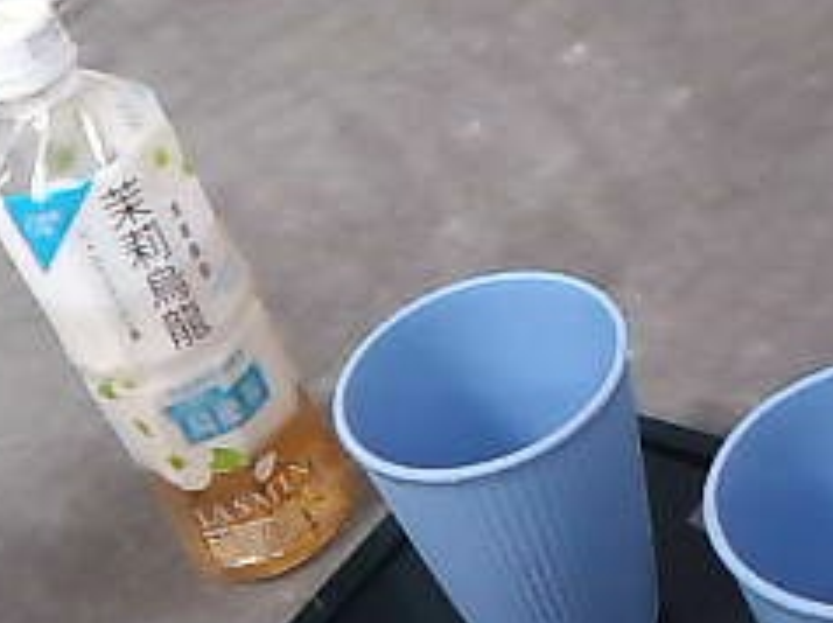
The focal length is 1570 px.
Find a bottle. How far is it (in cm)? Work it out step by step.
Position in the image: (82, 176)
Opposite edges: (57, 331), (230, 238)
Span in pixels = √((230 - 57)² + (331 - 238)²) = 196 px
Actual span ≈ 6.0 cm
Distance from the camera = focal length · actual span / span in pixels = 1570 · 6.0 / 196 = 48.1 cm
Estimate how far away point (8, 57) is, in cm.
44.1
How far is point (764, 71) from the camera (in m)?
0.699
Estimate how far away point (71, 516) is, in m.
0.614
